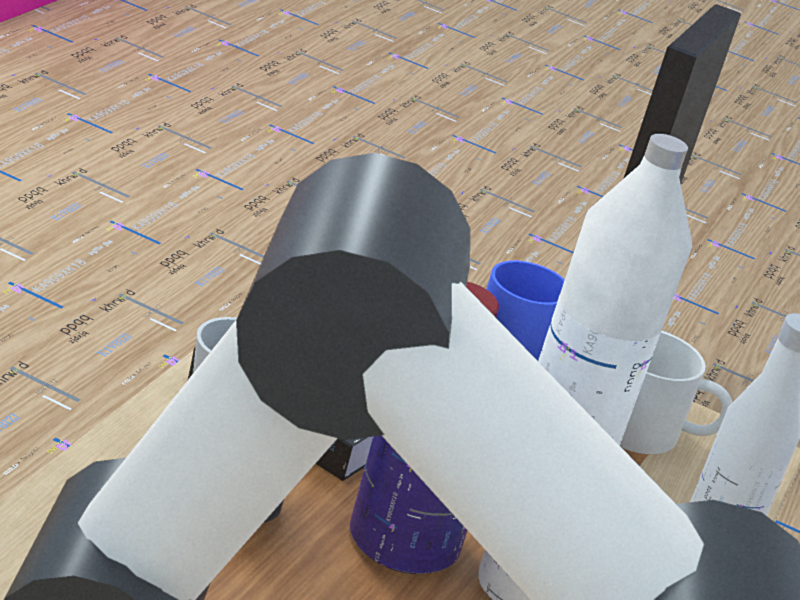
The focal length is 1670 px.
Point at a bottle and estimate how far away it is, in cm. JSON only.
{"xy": [621, 288], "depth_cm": 131.3}
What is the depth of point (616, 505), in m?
0.76
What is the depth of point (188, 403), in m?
0.87
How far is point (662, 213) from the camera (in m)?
1.30
